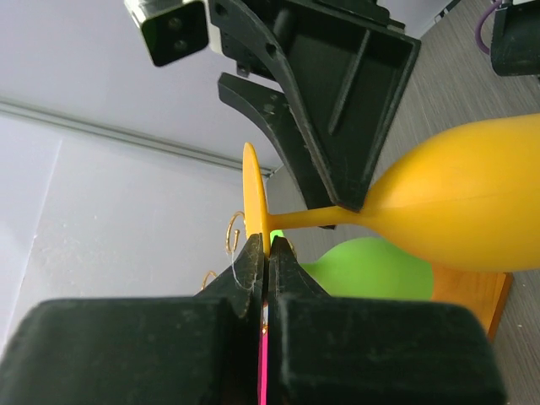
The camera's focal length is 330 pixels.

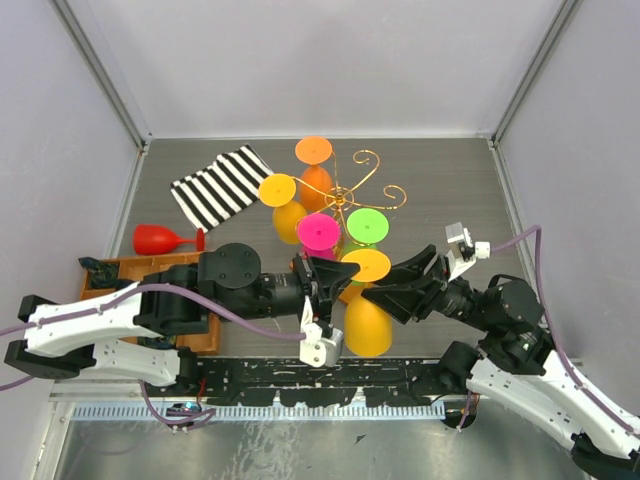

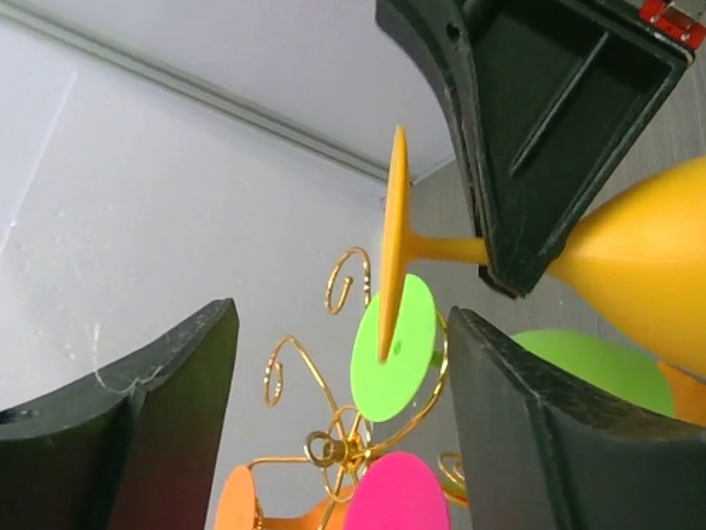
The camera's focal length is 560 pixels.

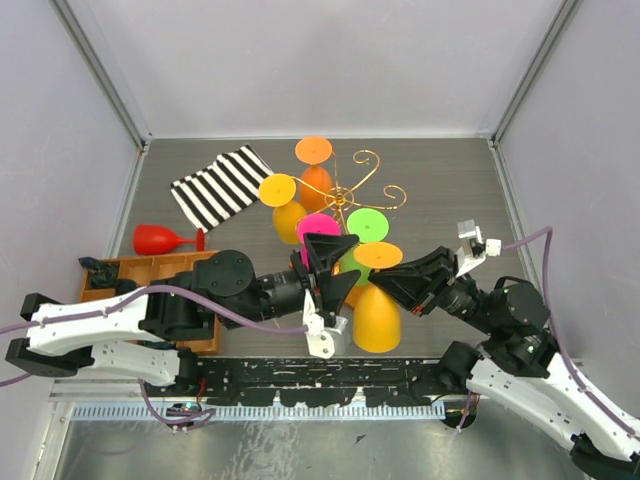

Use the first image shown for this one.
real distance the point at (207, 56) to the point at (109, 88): 249 mm.
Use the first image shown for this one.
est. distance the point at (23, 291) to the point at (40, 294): 31 mm.
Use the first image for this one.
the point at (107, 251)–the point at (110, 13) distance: 498 mm.
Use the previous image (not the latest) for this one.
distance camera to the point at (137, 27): 799 mm.
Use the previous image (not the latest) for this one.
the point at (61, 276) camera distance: 741 mm.
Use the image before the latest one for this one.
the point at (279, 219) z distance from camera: 938 mm.
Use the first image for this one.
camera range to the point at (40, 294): 668 mm.
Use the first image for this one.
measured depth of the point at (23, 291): 654 mm.
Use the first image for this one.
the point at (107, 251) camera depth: 764 mm.
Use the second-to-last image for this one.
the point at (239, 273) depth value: 875 mm.
